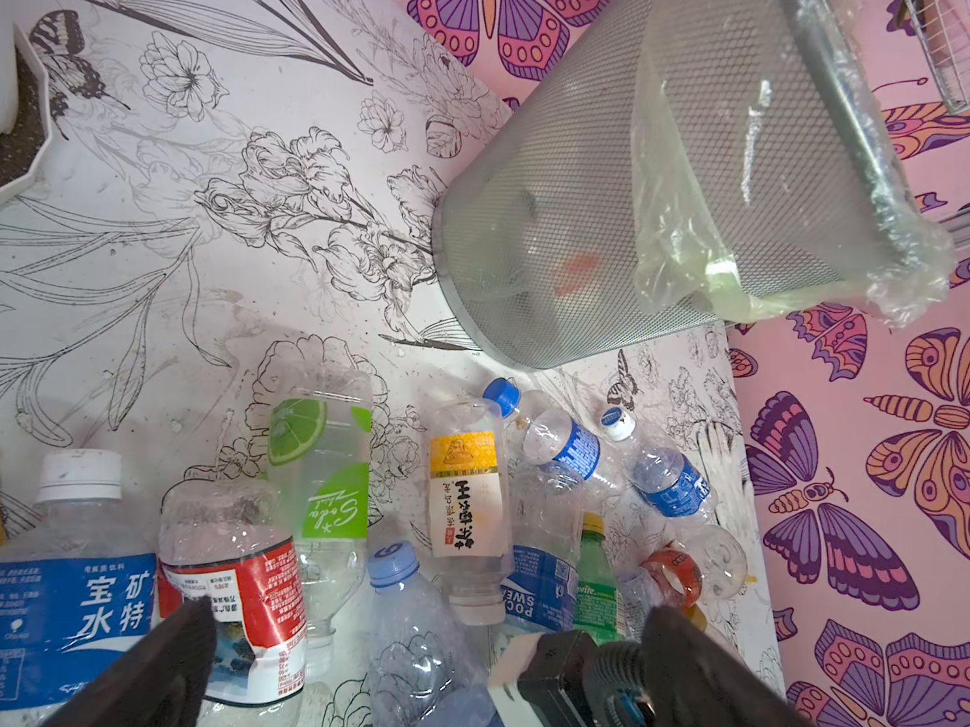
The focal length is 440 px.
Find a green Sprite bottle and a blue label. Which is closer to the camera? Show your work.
Green Sprite bottle: pixel (596, 581), depth ≈ 36.8 cm
Blue label: pixel (539, 590), depth ≈ 32.1 cm
Depths: 32.1 < 36.8
Closer: blue label
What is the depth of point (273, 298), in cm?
31.7
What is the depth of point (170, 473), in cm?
25.4
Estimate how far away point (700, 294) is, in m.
0.259
